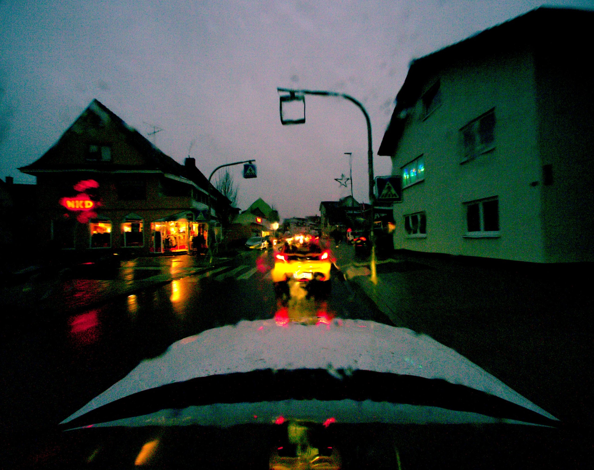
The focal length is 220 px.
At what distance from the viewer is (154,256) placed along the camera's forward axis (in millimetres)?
17990

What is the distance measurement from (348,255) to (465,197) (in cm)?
817

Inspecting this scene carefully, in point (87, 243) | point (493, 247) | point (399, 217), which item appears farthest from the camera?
point (87, 243)

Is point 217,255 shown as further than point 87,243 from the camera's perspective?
No

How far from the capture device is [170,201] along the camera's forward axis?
19.1 m

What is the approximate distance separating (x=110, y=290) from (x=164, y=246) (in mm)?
13100

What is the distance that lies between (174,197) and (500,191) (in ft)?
69.3

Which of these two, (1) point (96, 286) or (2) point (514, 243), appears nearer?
(2) point (514, 243)

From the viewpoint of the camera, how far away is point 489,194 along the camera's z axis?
7.23 m

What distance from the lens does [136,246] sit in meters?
18.4

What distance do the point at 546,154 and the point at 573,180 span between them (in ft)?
3.32

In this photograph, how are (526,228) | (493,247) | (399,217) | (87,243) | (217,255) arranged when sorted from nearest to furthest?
(526,228), (493,247), (399,217), (217,255), (87,243)

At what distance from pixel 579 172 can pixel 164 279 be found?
1338 cm

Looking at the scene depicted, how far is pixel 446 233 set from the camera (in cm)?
927

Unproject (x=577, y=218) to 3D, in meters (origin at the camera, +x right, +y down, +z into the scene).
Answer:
(7.24, -0.40, 5.81)

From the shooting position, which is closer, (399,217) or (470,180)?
(470,180)

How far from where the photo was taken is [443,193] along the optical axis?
9.43 metres

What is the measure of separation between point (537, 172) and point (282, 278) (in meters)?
7.29

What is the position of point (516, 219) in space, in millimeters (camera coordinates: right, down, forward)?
(6182, -404, 6377)

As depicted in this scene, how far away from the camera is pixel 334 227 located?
60694 mm

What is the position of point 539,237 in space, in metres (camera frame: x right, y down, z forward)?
(6.26, 0.10, 5.83)

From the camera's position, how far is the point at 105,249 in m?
18.2

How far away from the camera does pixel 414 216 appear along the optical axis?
12.2 meters
